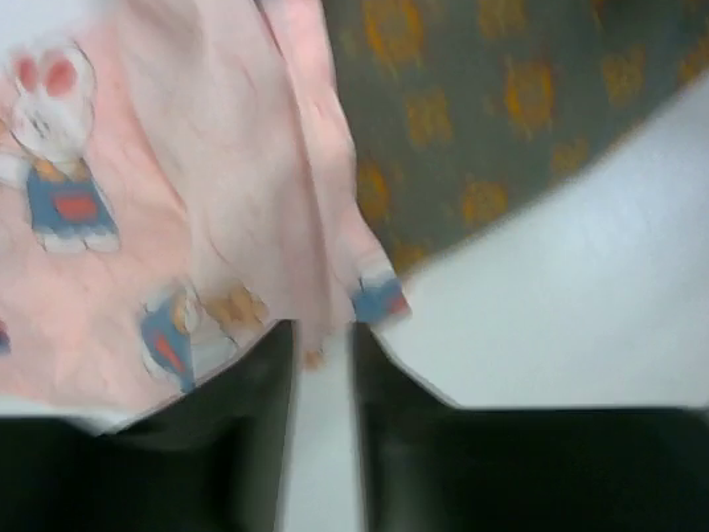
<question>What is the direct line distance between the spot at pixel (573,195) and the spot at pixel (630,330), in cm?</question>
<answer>around 9.5 cm</answer>
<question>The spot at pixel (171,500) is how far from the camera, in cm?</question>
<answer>around 5.0 cm</answer>
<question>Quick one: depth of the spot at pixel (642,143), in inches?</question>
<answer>around 11.8 in</answer>
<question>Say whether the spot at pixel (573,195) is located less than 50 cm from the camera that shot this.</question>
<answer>yes</answer>
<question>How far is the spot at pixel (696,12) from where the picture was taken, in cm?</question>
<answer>around 27.9 cm</answer>
